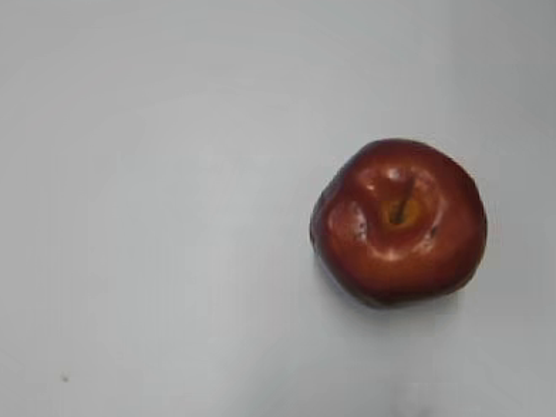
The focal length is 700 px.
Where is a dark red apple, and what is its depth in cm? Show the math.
Position in the image: (398, 221)
Edges: (343, 167), (461, 286)
Size in pixels = √((461 - 343)² + (286 - 167)²) = 168 px
Physical size ≈ 7.4 cm
Distance from the camera = focal length × physical size / size in pixels = 700 × 7.4 / 168 = 30.8 cm
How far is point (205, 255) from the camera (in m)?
0.367
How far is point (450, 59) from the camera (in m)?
0.382
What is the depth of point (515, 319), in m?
0.362
